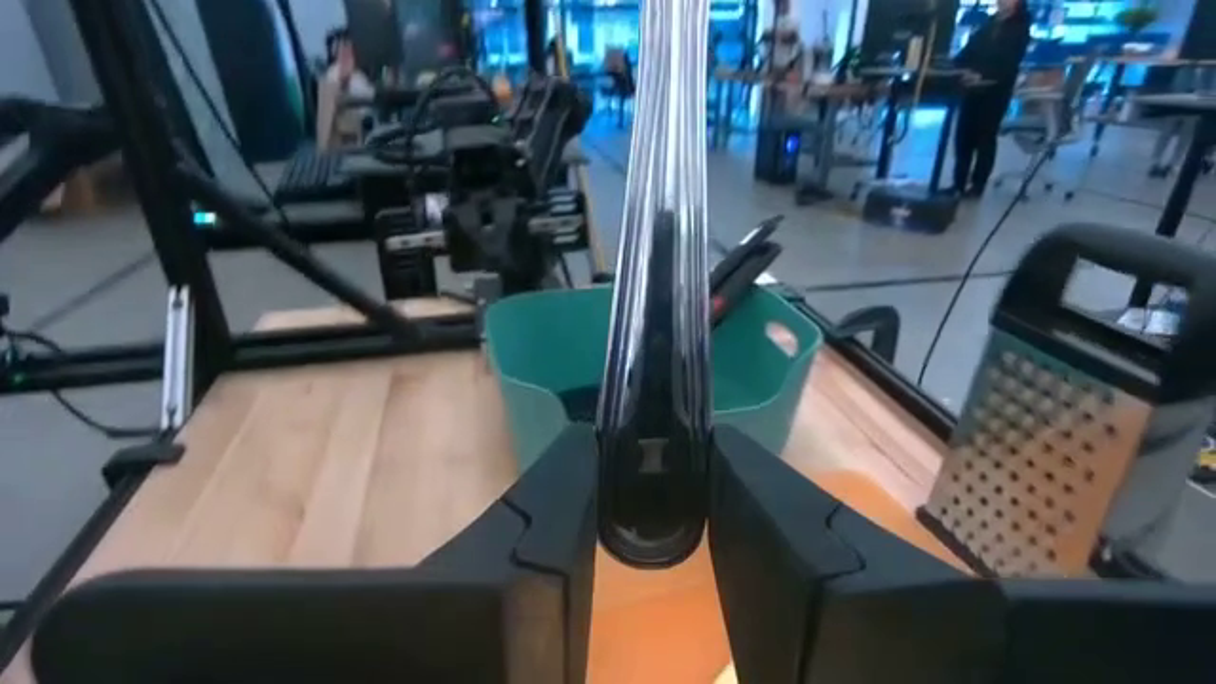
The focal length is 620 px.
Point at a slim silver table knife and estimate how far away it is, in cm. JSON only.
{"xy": [665, 249], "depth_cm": 9.1}
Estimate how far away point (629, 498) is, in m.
0.10
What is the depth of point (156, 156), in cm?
60.6
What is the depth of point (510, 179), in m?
0.56
